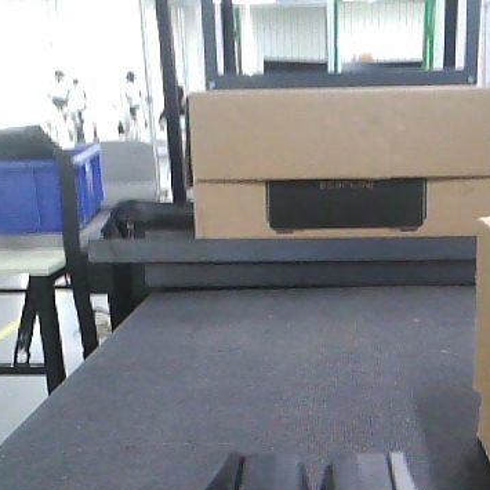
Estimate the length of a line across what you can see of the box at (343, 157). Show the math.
Physical span: about 21.1 cm
Endpoints: (343, 89), (345, 235)
Span in the image = sqrt((345 - 343)^2 + (235 - 89)^2) = 146 px
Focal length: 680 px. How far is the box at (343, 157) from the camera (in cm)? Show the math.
Distance from the camera = focal length * physical span / span in the image = 680 * 21.1 / 146 = 98.3 cm
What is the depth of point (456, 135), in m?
0.99
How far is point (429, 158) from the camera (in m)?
1.00
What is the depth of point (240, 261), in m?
1.03
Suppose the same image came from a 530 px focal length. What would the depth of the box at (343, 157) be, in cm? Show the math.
Distance from the camera = focal length * physical span / span in the image = 530 * 21.1 / 146 = 76.6 cm
